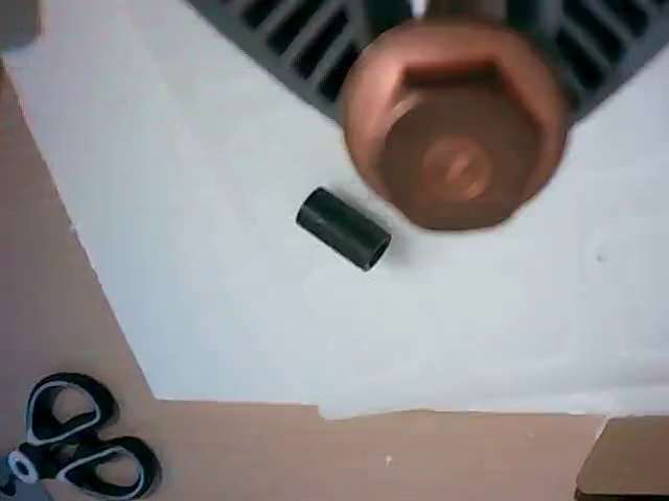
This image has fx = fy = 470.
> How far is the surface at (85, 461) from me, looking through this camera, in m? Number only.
0.238
